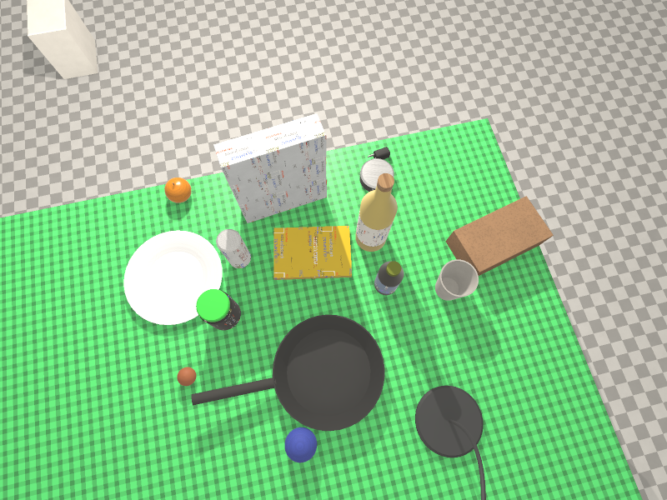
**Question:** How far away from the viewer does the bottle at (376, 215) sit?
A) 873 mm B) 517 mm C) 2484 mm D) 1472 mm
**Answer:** A)

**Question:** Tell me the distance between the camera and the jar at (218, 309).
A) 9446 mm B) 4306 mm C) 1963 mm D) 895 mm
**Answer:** D)

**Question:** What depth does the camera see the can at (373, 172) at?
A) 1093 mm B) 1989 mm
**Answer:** A)

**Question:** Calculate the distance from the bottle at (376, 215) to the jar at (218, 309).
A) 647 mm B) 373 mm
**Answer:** B)

